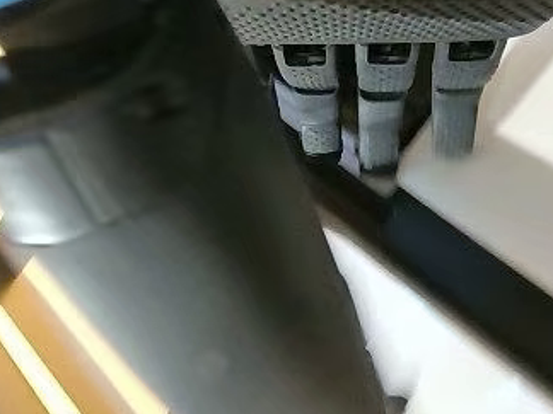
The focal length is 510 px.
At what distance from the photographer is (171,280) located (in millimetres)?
61

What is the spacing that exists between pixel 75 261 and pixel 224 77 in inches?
1.03

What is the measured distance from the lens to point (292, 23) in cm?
8.7

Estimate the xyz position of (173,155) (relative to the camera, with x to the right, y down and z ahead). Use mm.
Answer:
(-11, -5, 58)

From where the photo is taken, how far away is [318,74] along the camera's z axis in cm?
13.7

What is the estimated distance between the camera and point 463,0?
6.7cm

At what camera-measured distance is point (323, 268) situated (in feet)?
0.247

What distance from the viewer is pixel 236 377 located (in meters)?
0.068

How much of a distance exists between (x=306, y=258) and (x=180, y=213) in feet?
0.068

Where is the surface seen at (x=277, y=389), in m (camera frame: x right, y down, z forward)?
(0.000, 0.025, 0.070)

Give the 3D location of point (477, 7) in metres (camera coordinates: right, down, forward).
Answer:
(0.028, -0.027, 0.071)

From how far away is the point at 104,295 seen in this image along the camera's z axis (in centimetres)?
6.2

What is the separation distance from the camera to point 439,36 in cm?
8.8

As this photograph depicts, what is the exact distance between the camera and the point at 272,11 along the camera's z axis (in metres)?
0.083
